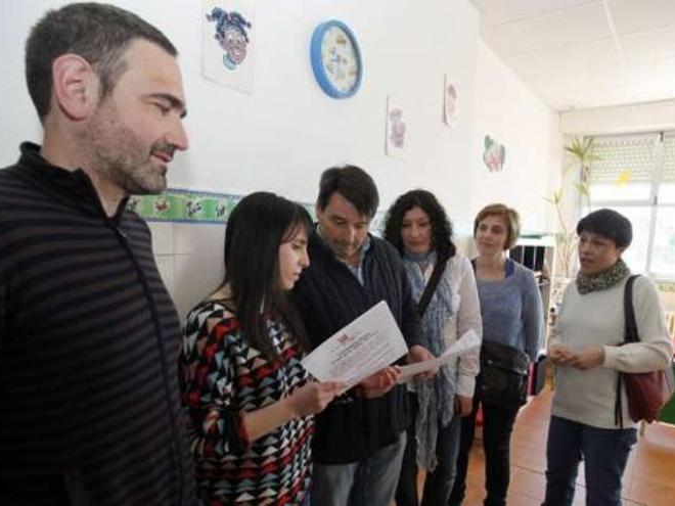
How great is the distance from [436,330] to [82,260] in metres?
1.24

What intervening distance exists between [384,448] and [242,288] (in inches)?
28.5

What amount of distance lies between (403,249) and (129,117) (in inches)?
46.7

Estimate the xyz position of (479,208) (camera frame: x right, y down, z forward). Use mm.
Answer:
(1154, -364, 3239)

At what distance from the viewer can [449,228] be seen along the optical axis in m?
1.60

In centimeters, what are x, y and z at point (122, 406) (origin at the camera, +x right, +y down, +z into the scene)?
(-32, 23, 63)

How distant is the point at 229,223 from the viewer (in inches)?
39.9

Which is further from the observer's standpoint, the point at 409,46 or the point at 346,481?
the point at 409,46

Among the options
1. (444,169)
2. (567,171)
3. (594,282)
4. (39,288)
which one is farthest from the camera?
(567,171)

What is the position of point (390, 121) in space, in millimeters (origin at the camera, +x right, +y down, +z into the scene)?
(255, -628, 1930)

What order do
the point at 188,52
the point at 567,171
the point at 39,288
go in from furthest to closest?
the point at 567,171 → the point at 188,52 → the point at 39,288

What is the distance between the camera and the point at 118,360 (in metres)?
0.62

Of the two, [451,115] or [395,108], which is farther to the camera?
[451,115]

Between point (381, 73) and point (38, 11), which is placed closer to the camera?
point (38, 11)

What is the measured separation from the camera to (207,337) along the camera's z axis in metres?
0.90

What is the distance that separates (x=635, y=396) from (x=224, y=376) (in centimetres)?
149

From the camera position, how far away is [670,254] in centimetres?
484

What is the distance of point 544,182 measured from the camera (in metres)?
4.81

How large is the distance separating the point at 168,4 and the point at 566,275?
5.23 m

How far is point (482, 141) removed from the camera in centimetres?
325

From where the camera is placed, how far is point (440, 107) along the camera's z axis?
2.34 meters

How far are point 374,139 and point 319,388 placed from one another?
1274 mm

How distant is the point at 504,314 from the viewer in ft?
6.00
